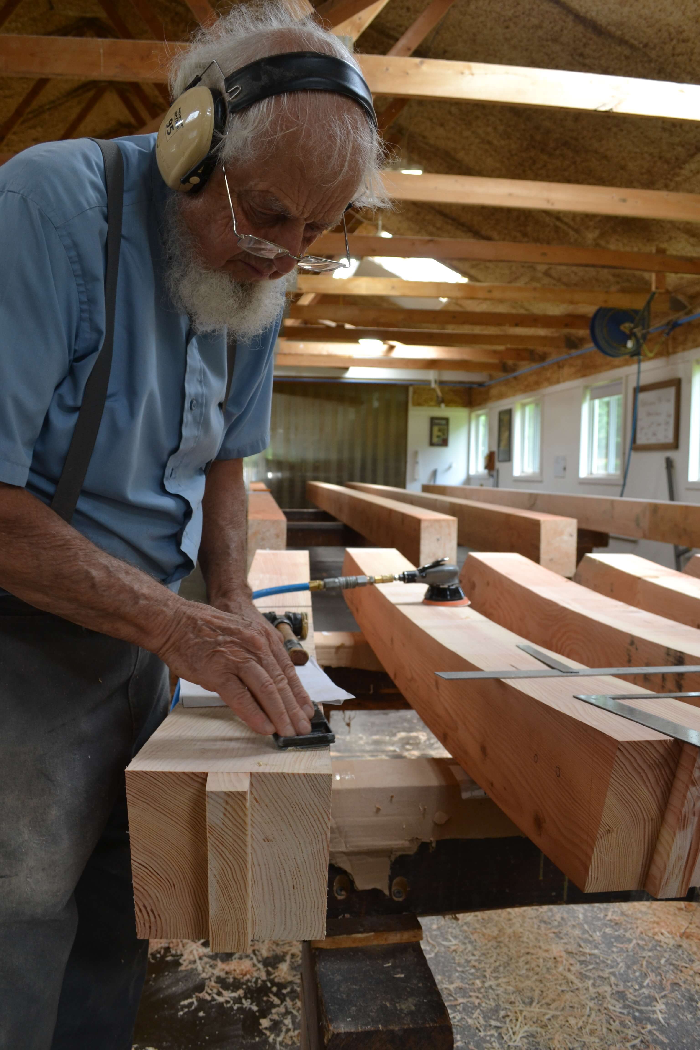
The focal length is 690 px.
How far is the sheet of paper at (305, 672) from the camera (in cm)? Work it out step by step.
Endpoints: (179, 699), (351, 694)
Physical size ~ 27.4 cm
Size in pixels = sqrt((351 - 179)**2 + (699 - 694)**2) = 172 px
Depth = focal length * physical size / size in pixels = 690 * 27.4 / 172 = 109.9 cm
